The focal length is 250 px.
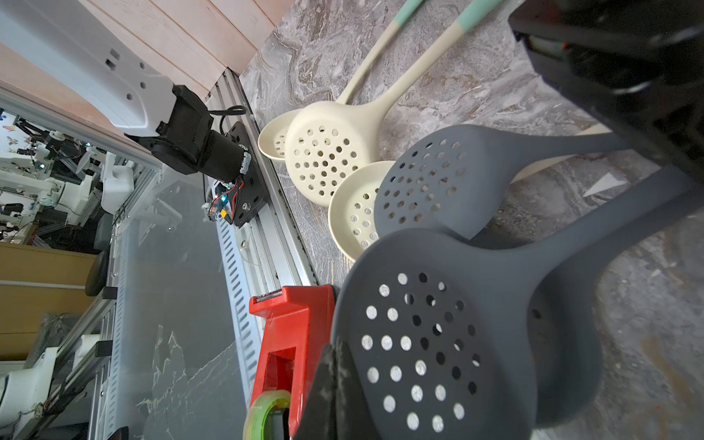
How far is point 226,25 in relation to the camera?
20.25 inches

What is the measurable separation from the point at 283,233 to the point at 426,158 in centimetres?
21.9

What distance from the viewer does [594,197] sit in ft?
0.528

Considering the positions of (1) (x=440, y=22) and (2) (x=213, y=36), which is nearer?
(1) (x=440, y=22)

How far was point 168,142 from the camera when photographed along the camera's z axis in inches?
11.17

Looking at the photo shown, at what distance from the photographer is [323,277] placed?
10.63 inches

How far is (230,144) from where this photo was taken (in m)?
0.362

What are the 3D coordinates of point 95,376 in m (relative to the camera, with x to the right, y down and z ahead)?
(-0.533, 0.329, 0.540)

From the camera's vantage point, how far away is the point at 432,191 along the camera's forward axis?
0.149 m

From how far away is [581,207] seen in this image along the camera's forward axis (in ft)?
0.536

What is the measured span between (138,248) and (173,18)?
1.587 ft

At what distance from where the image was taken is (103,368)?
0.527 metres

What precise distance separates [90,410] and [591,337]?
32.20 inches

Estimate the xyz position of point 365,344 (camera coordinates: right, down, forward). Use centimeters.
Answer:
(1.2, 5.1, 10.5)

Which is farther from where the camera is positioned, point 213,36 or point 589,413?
point 213,36

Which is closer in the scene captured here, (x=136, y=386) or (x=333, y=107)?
(x=333, y=107)

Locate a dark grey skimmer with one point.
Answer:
[419,343]

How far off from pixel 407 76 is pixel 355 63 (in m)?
0.134
